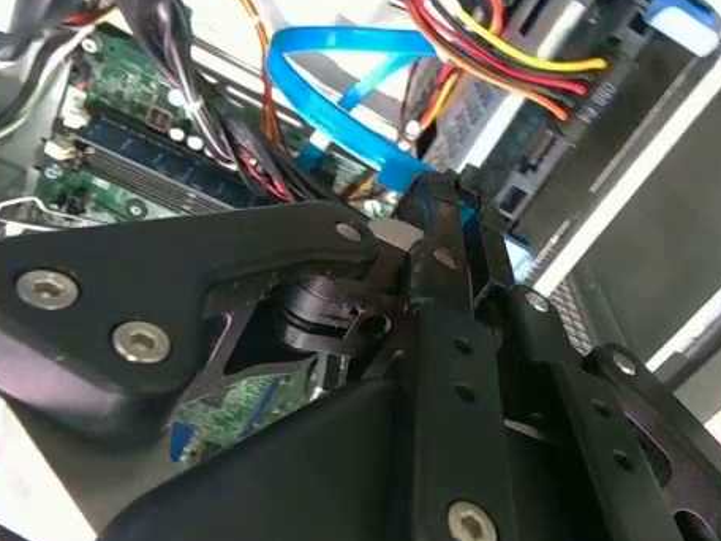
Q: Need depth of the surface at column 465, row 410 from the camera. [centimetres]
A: 7.8 centimetres
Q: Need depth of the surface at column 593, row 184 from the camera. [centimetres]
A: 16.9 centimetres
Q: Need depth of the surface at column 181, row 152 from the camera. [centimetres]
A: 30.6 centimetres
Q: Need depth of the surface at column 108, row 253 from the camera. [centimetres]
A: 8.1 centimetres
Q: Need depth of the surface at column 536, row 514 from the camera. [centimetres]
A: 7.7 centimetres
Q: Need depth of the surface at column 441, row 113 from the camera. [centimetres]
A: 23.5 centimetres
